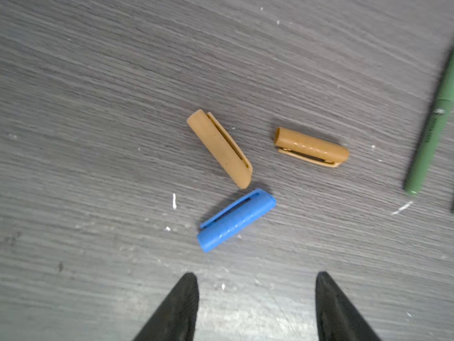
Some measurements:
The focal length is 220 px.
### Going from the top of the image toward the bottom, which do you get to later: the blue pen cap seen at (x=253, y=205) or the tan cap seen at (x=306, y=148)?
The blue pen cap.

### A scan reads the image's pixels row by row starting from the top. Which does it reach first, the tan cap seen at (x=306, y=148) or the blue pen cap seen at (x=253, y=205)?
The tan cap.

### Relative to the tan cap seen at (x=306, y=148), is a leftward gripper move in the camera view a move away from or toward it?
Away from.

